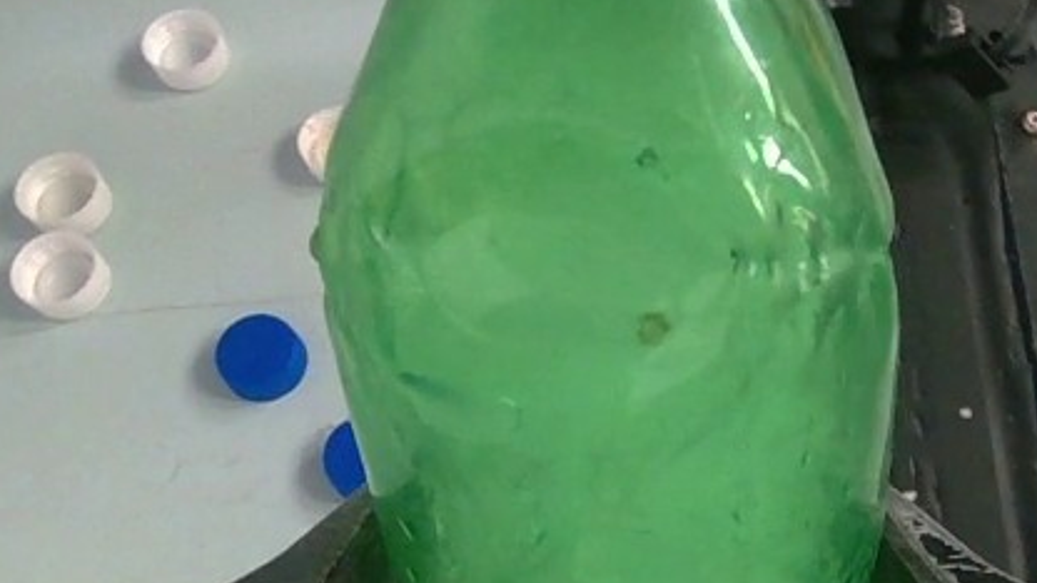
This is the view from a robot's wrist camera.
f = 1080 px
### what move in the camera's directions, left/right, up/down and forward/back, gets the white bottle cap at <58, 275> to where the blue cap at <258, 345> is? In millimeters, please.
80mm to the right, 26mm down, 14mm back.

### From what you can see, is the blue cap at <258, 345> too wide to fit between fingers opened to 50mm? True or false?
False.

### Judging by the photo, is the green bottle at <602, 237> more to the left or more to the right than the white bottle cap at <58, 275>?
Right.

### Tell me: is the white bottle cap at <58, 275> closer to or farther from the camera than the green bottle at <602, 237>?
Farther.

